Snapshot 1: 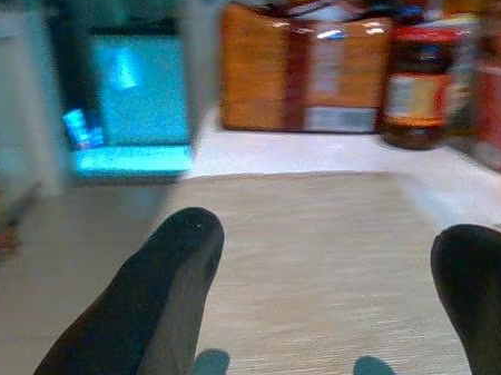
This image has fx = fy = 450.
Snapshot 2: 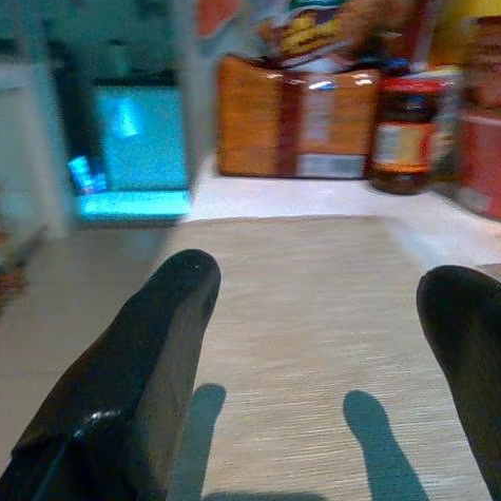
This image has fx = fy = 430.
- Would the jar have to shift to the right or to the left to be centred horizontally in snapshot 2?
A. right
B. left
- B. left
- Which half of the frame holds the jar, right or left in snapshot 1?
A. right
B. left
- A. right
